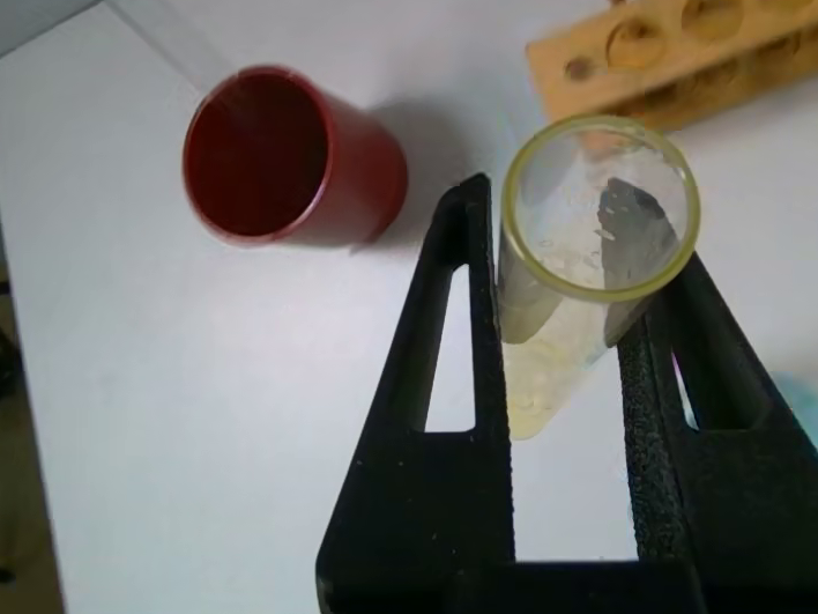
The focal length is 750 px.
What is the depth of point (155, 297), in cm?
46.0
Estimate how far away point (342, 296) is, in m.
0.419
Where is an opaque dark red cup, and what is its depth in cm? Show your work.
Location: (294, 161)
Edge pixels: (183, 154), (403, 157)
Size in pixels = sqrt((403 - 183)^2 + (157 - 154)^2) = 220 px
Real size: about 10.9 cm
Distance = focal length * real size / size in pixels = 750 * 10.9 / 220 = 37.2 cm
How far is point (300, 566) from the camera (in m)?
0.409
